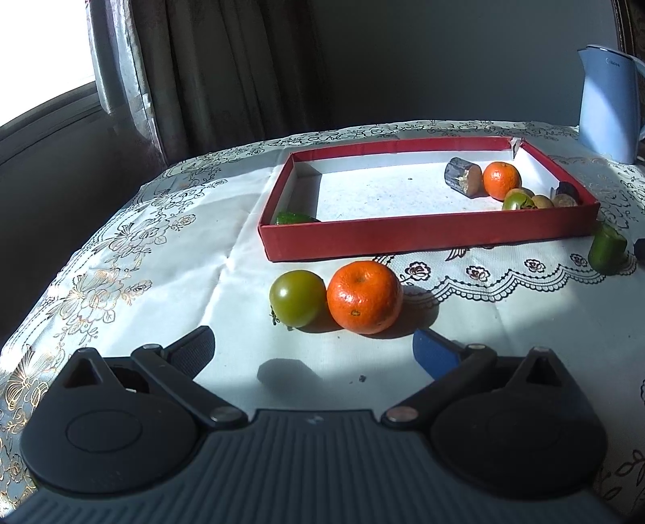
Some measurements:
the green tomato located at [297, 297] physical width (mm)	34
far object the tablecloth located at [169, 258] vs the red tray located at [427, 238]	tablecloth
